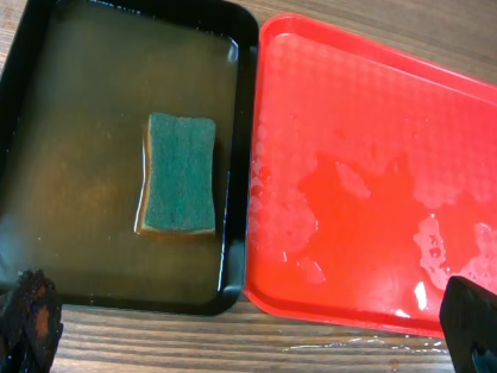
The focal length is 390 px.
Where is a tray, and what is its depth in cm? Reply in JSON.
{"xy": [134, 48], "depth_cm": 34.6}
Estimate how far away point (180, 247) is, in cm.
30.0
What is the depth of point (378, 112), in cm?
41.8
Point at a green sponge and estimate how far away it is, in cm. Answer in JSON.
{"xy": [176, 197], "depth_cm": 28.5}
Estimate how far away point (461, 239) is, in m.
0.395
